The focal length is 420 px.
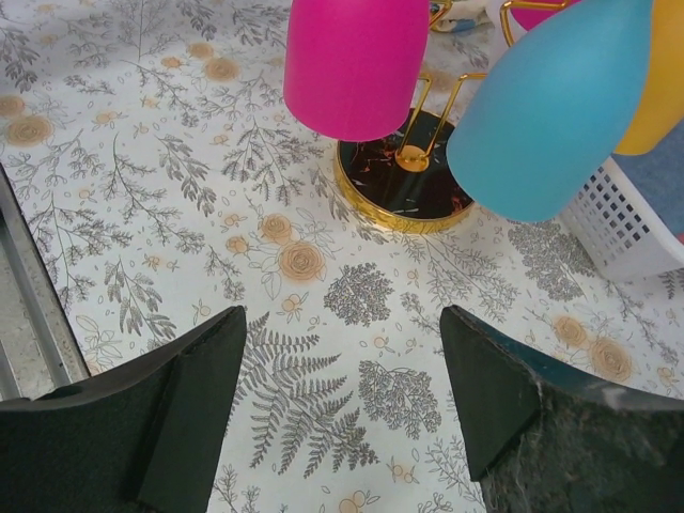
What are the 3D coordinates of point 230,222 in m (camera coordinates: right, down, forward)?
(-0.104, -0.035, 0.377)

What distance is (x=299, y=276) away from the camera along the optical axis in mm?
363

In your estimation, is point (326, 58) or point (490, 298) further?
point (490, 298)

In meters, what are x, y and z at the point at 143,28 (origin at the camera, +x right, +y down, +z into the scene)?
(-0.237, -0.274, 0.486)

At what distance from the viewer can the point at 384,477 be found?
296mm

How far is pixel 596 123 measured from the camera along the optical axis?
19.3 centimetres

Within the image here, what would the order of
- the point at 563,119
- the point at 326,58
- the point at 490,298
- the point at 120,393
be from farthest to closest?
1. the point at 490,298
2. the point at 326,58
3. the point at 563,119
4. the point at 120,393

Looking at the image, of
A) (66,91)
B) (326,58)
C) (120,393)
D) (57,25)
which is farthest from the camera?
(57,25)

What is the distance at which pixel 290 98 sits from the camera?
0.826ft

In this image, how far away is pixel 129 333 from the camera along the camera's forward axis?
1.041 feet

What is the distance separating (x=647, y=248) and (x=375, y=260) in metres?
0.220

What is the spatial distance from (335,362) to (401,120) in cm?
18.7

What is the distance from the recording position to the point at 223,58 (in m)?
0.482

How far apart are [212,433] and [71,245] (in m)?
0.308

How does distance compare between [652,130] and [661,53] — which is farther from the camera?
[652,130]

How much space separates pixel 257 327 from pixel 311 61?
20.3 centimetres

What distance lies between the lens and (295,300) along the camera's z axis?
13.82 inches

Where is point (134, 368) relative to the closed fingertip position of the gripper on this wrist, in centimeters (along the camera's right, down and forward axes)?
(-4.5, 0.5, -5.9)

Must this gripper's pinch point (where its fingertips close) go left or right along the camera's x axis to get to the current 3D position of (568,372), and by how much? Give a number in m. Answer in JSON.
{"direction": "right", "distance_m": 0.047}

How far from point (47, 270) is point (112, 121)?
0.169 meters

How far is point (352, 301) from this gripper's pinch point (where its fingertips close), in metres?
0.210

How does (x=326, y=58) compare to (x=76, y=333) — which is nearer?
(x=326, y=58)

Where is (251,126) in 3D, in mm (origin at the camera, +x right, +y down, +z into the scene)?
(-99, -141, 438)

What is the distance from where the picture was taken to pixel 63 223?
0.353 metres

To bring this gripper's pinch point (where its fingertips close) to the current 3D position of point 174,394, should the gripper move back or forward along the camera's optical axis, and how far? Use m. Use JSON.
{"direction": "back", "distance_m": 0.061}

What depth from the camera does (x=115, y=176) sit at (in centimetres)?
38.3

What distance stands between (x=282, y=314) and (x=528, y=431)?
0.278 m
